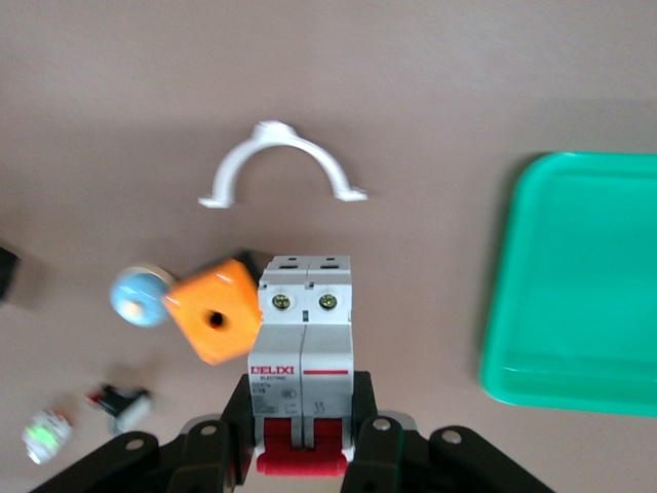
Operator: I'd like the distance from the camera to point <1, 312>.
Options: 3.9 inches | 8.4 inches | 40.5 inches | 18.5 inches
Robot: 18.5 inches
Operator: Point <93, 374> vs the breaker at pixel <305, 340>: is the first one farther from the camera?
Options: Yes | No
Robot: Yes
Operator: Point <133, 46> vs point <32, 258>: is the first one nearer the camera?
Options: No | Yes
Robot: Yes
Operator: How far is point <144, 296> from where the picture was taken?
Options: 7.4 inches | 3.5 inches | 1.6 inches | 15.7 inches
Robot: 15.7 inches
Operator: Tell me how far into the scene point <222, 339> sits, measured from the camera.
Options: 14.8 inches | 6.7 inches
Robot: 14.8 inches
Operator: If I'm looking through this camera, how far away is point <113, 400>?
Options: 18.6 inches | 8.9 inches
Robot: 18.6 inches
